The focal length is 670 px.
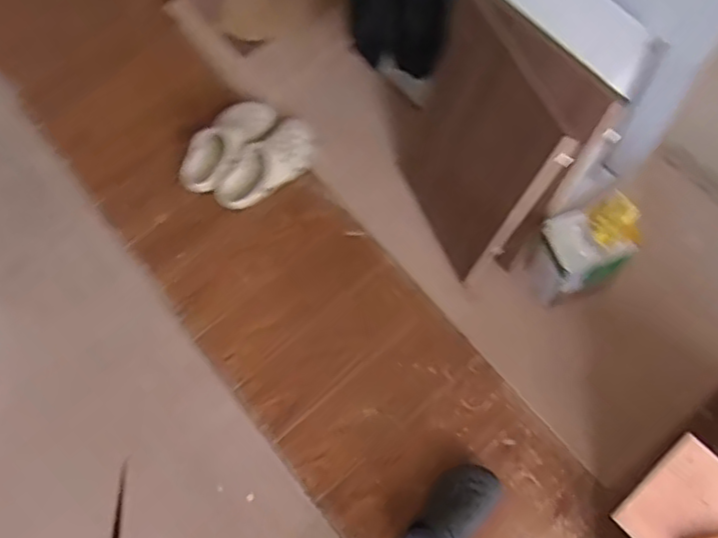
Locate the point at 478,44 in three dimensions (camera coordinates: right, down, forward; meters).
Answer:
(0.206, -0.389, 1.161)

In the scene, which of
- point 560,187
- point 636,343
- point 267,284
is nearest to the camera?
point 560,187

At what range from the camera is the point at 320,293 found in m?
1.506

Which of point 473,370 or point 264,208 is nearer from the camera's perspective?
point 473,370

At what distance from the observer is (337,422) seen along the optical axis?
1.382 meters

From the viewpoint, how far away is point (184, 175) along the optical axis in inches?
61.65

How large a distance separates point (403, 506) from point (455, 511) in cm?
12.0

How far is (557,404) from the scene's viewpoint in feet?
4.696

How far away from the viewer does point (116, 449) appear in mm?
1380

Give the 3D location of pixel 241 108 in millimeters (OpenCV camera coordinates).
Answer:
(-270, -371, 1550)

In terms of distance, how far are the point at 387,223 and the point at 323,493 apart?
0.593 m

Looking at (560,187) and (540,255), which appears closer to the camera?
(560,187)

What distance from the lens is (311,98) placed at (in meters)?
1.665

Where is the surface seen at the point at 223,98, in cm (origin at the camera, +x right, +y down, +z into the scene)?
(-34.0, -43.0, 169.0)

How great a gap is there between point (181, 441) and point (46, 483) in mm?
270

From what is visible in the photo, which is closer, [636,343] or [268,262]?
[636,343]

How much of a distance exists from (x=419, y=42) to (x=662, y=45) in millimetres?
492

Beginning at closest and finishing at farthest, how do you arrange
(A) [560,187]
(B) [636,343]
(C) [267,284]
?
(A) [560,187] < (B) [636,343] < (C) [267,284]

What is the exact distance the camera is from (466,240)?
1432mm

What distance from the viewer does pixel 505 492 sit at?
1.312 metres

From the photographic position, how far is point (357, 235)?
59.80 inches

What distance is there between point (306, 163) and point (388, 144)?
195mm

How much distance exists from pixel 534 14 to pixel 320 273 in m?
0.692
